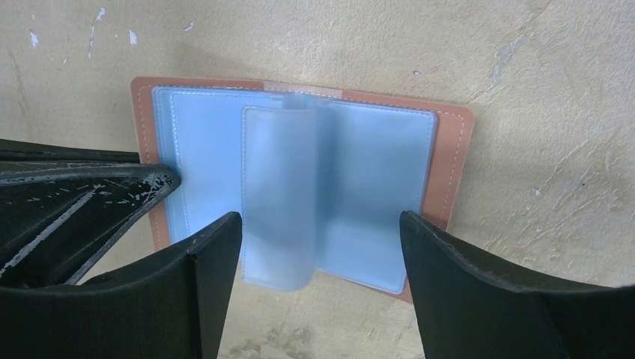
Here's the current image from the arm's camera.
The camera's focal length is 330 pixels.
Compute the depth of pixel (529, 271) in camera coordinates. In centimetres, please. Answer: About 8.1 cm
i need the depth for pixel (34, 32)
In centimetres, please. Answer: About 19.1 cm
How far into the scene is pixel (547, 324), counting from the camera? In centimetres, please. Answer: About 5.3 cm
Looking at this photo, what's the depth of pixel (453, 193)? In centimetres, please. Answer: About 15.1 cm
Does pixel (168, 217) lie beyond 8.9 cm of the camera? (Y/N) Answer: Y
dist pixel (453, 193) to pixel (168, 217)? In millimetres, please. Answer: About 148 mm
